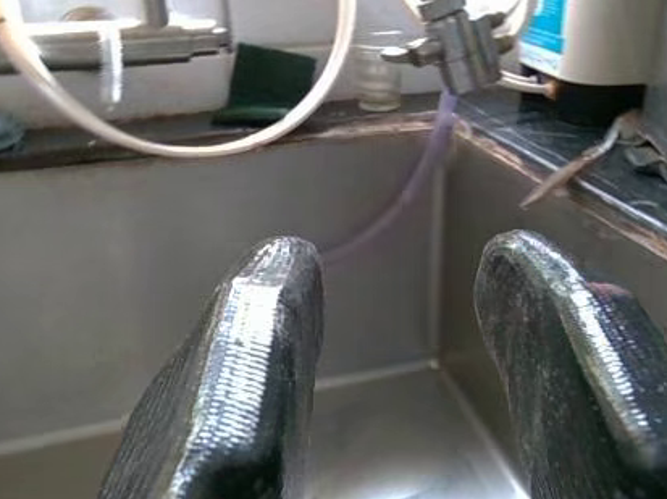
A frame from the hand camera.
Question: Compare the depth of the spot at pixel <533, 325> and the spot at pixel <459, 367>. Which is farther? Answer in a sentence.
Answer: That would be the spot at pixel <459, 367>.

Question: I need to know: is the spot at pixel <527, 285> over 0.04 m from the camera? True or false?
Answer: true

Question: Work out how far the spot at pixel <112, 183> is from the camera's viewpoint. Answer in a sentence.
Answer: I'd estimate 0.447 m.

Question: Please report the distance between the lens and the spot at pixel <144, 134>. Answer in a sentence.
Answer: I'd say 0.457 m.

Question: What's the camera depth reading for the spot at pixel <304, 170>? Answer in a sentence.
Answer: The spot at pixel <304, 170> sits about 0.479 m away.

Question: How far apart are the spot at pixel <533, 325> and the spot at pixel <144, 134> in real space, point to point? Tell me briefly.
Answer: About 0.419 m apart.

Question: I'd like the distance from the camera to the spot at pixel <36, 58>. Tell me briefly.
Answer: Close to 0.400 m.

